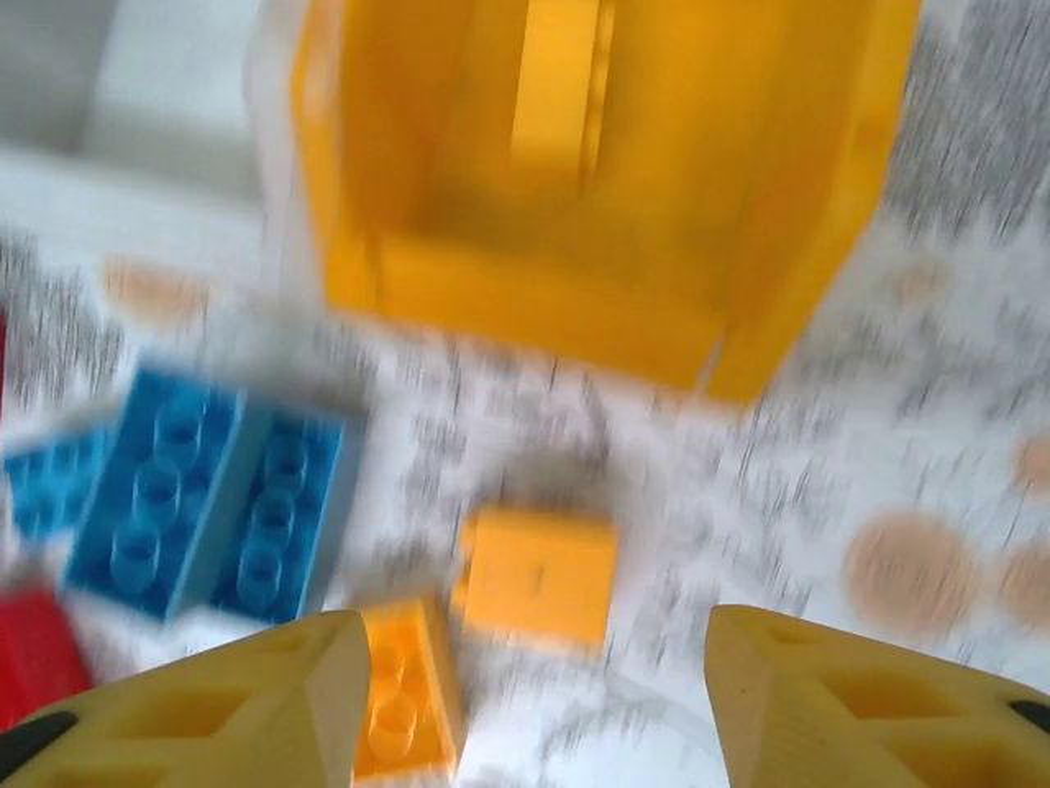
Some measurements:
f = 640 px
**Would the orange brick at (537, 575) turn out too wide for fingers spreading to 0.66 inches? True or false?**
True.

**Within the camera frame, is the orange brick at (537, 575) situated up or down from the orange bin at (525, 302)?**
Down.

